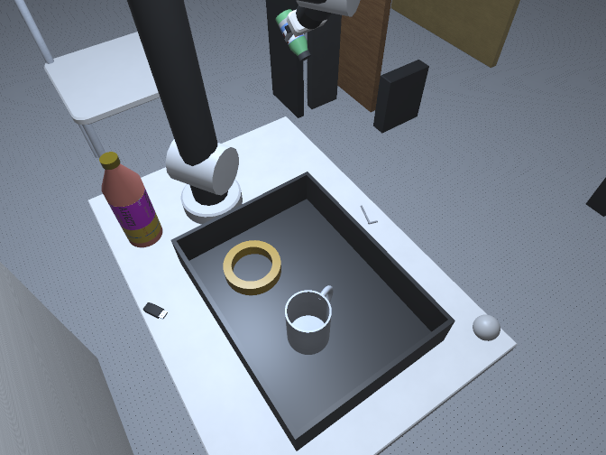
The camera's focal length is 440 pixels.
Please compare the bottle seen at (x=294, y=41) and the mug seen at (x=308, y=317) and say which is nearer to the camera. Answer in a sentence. Between the bottle seen at (x=294, y=41) and the mug seen at (x=308, y=317), the one that comes first in depth is the mug.
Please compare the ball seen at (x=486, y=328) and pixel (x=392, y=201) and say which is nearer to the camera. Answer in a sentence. Between the ball seen at (x=486, y=328) and pixel (x=392, y=201), the one that comes first in depth is the ball seen at (x=486, y=328).
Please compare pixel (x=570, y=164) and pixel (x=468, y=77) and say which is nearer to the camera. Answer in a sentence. Between pixel (x=570, y=164) and pixel (x=468, y=77), the one that comes first in depth is pixel (x=570, y=164).
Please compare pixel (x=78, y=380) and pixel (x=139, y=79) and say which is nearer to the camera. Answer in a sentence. Between pixel (x=78, y=380) and pixel (x=139, y=79), the one that comes first in depth is pixel (x=78, y=380).
